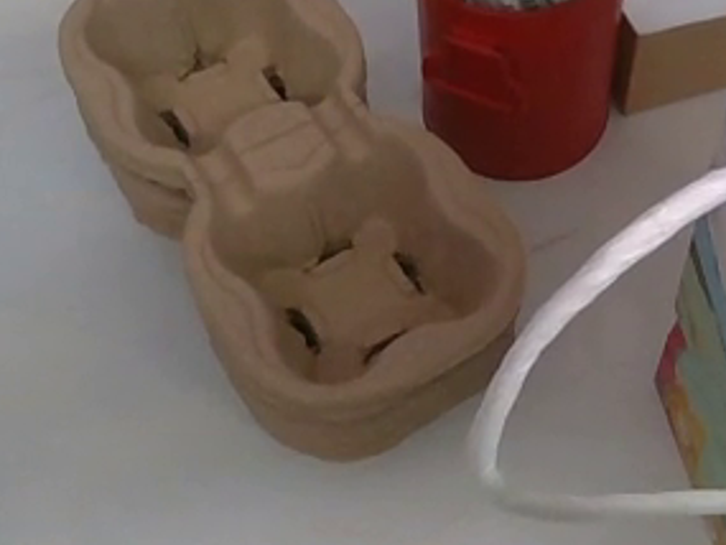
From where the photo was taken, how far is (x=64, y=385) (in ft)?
1.45

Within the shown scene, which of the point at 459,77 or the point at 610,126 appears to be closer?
the point at 459,77

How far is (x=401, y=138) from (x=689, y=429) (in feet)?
0.50

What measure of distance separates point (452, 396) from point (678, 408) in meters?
0.09

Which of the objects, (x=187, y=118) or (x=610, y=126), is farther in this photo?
(x=610, y=126)

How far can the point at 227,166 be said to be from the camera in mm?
376

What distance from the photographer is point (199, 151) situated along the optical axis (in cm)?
42.1

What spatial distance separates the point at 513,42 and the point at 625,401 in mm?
153

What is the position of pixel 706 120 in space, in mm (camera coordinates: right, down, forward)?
(168, -74, 471)

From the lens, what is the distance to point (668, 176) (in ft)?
1.50

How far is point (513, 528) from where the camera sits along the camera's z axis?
38.8 cm

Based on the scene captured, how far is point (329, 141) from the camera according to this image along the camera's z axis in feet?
1.24

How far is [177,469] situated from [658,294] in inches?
8.42

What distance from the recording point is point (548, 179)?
46.5 centimetres

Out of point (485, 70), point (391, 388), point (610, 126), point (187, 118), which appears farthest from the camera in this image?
point (610, 126)

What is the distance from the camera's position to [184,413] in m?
0.43

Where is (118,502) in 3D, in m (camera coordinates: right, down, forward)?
(-0.094, 0.090, 0.414)
